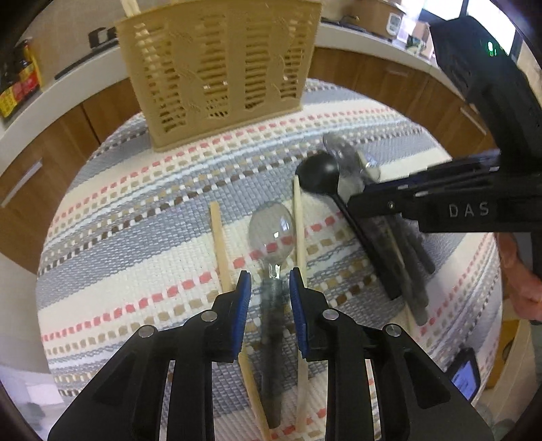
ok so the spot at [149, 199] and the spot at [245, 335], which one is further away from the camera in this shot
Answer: spot at [149, 199]
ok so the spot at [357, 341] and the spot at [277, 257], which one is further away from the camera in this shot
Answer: spot at [277, 257]
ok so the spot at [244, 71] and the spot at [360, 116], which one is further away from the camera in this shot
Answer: spot at [360, 116]
